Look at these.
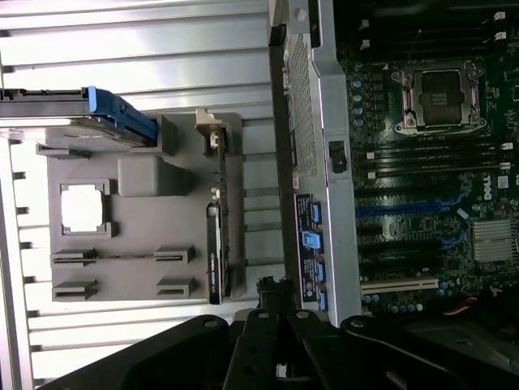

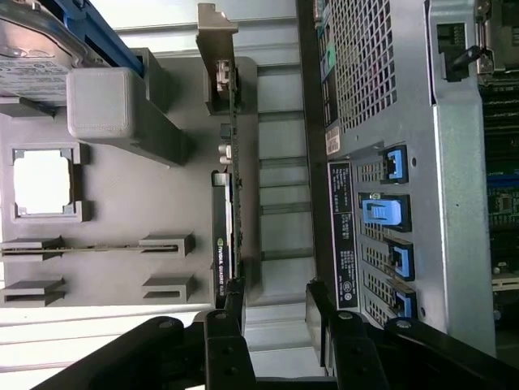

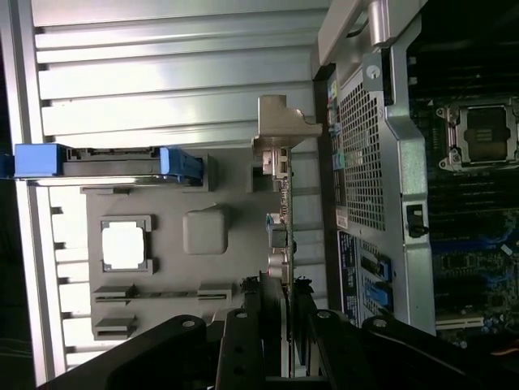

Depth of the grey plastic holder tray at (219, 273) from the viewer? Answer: approx. 13.8 inches
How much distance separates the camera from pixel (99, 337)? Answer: approx. 12.9 inches
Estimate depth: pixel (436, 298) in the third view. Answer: approx. 13.5 inches
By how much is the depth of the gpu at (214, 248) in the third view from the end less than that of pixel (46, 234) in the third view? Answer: 2.7 inches
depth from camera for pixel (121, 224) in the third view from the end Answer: approx. 13.9 inches
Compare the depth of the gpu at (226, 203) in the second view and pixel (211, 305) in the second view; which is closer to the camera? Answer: the gpu at (226, 203) in the second view
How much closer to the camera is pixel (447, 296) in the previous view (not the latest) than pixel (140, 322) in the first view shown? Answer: 10.1 inches
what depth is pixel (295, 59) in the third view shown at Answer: approx. 13.8 inches
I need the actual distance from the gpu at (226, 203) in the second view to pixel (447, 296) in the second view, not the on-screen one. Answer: approx. 4.9 inches
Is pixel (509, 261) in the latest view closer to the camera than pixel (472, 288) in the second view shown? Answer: no
